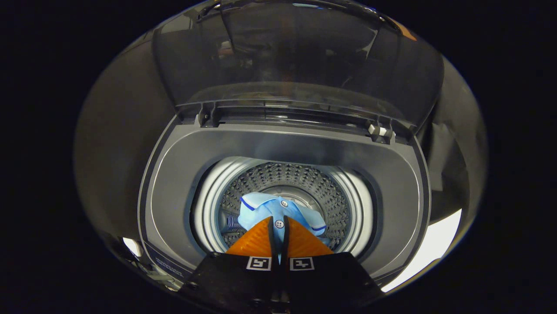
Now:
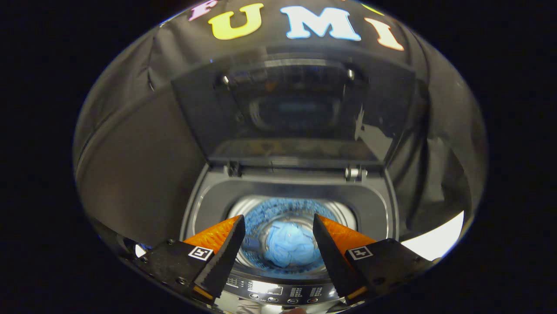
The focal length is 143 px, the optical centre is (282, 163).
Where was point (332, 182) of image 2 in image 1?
[351, 138]
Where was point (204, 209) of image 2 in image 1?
[167, 175]
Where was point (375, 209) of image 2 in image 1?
[403, 185]
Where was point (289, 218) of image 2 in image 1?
[280, 191]
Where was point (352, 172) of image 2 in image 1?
[380, 128]
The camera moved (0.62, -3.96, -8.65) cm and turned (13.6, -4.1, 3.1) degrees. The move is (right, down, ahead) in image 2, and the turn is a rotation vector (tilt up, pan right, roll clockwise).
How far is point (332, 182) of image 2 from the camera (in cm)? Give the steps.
In image 1: (351, 138)
Lens distortion: too large to triangulate
Depth by eye ≈ 23.6 cm
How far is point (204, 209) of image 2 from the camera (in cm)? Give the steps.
In image 1: (167, 175)
Lens distortion: too large to triangulate
Depth by eye ≈ 23.7 cm
